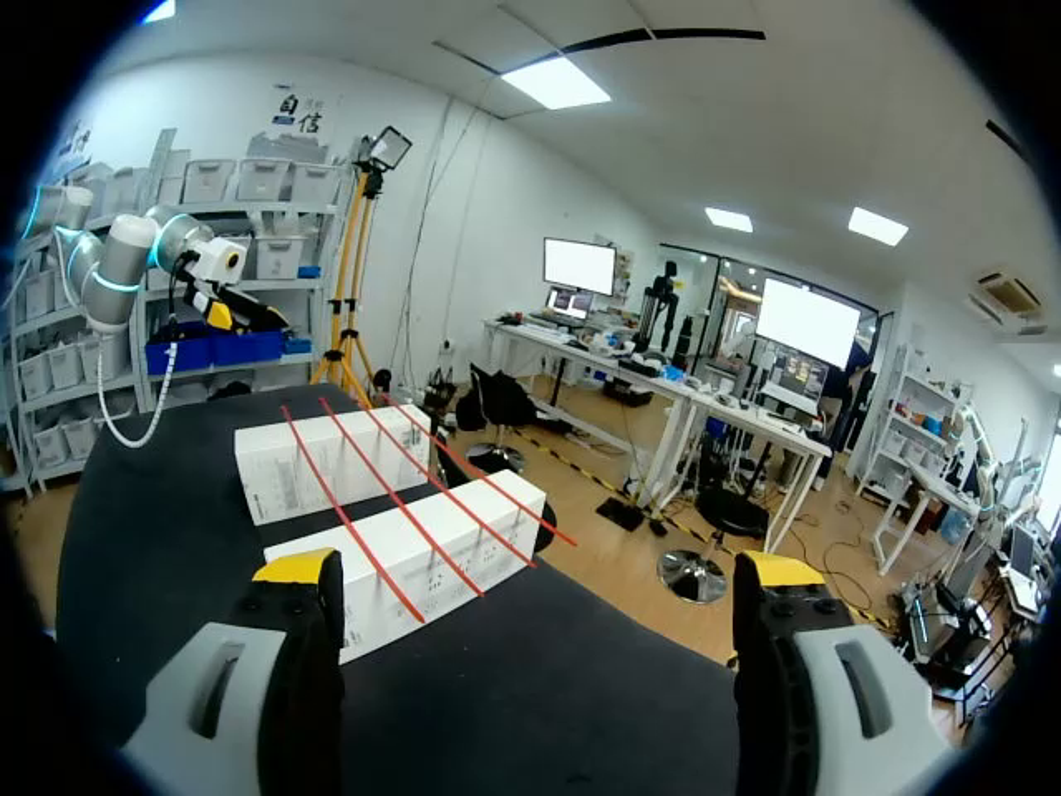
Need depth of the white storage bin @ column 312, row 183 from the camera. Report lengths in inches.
50.8

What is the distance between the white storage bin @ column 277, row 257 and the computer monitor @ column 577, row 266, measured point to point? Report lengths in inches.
78.4

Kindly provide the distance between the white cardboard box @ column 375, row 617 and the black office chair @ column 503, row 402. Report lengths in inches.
66.0

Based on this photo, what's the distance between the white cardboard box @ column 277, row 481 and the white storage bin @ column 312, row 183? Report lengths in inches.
72.3

